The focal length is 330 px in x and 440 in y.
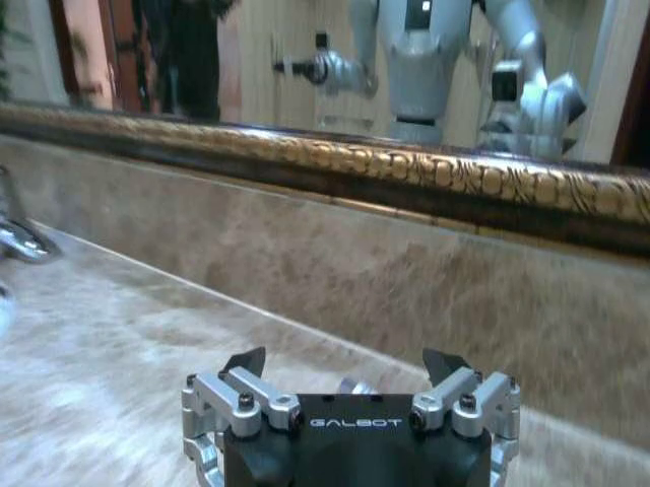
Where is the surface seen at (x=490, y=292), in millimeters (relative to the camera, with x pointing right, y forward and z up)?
(151, 306, -29)

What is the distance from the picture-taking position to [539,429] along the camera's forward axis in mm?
301

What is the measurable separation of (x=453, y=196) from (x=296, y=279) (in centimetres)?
19.6

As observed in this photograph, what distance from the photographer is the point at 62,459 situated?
0.27m

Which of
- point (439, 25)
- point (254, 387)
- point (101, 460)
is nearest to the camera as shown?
point (254, 387)

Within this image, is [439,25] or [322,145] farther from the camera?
[439,25]

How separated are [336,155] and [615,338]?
267 millimetres

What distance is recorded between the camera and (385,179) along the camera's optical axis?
31.1 centimetres

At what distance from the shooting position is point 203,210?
44.6 centimetres

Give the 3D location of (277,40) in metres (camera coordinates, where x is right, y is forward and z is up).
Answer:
(-0.214, 1.407, 0.679)

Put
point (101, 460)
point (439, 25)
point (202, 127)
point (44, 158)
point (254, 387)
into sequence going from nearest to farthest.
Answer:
point (254, 387) < point (101, 460) < point (202, 127) < point (44, 158) < point (439, 25)

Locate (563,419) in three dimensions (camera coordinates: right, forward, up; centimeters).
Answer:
(21.8, 30.3, -11.7)

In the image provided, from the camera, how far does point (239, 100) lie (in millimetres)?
1480

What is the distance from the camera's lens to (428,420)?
12.2cm

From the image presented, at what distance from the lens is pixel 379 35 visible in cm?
108.9

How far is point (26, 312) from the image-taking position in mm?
431

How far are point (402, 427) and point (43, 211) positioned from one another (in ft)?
2.59

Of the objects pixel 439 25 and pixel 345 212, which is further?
pixel 439 25

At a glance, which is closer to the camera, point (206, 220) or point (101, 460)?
point (101, 460)

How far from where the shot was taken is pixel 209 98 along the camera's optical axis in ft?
4.94

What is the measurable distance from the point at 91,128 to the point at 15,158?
29.1 cm

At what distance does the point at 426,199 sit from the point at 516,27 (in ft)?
2.81

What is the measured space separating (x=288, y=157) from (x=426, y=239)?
0.16 metres
